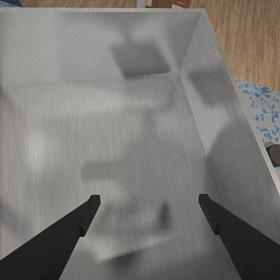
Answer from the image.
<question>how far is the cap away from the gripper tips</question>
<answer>Close to 18 centimeters.</answer>
